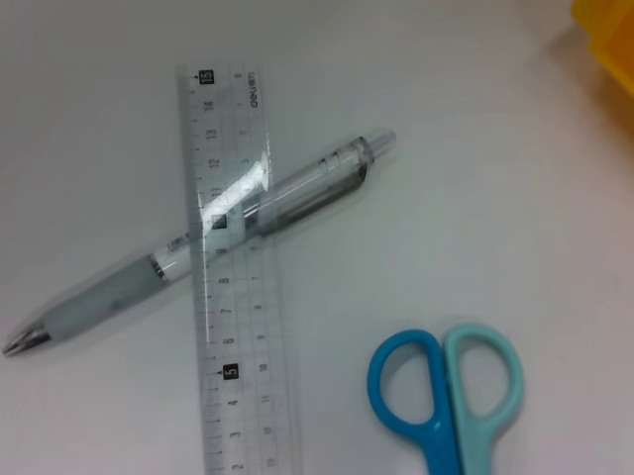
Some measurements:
Is the pen at (111, 298) out past 300 mm from the camera?
no
how far away is the pen at (111, 298) from the point at (130, 339)
Measure in millimetres.
roughly 15 mm
Is the scissors at (446, 396) at less than 100 mm from the camera?
no
Report the depth value at the point at (189, 168). Measure in millimetres.
roughly 211 mm
Quick one: depth of the point at (130, 339)? Measure in millimetres.
roughly 199 mm
